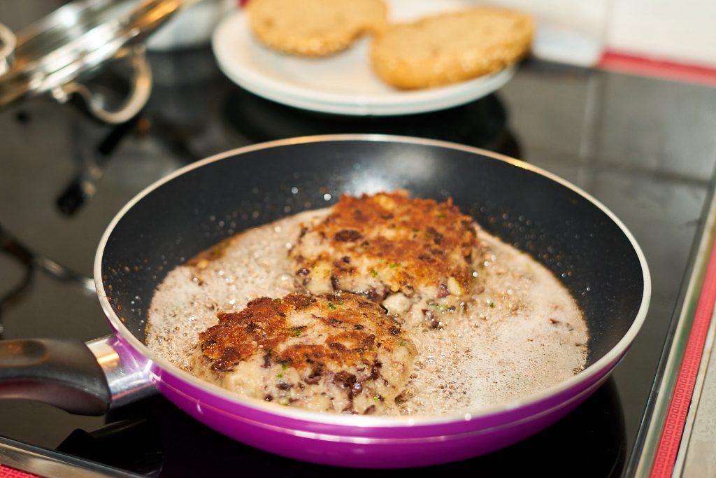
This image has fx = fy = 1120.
In this picture, how far from the camera is the pan rim near x=352, y=418? Answer in a sentence.
Answer:
In camera coordinates, the pan rim near x=352, y=418 has a depth of 45.7 cm.
What would the pan rim near x=352, y=418 measure tip to tip? Answer in a sentence.
Answer:
The real-world length of the pan rim near x=352, y=418 comes to approximately 23.8 cm.
